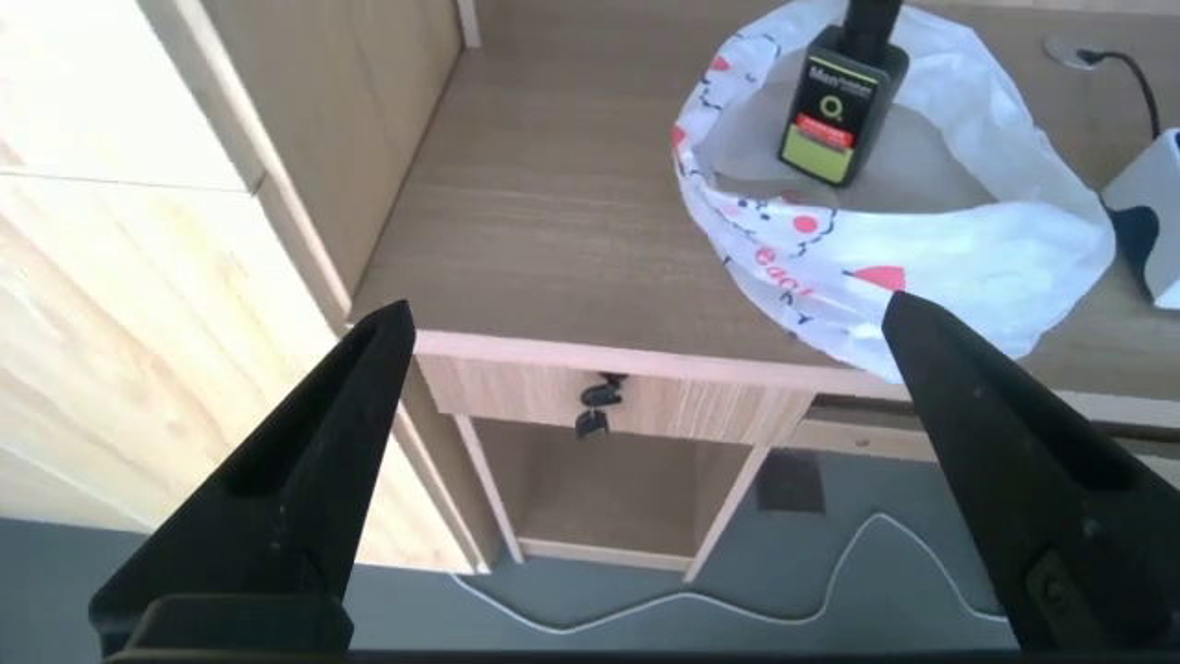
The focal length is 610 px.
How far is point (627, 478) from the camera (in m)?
0.947
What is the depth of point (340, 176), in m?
0.378
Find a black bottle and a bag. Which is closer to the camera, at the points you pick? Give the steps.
Black bottle: pixel (854, 65), depth ≈ 40.1 cm
Bag: pixel (968, 224), depth ≈ 28.7 cm
Depths: 28.7 < 40.1
Closer to the camera: bag
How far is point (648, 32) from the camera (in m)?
0.604
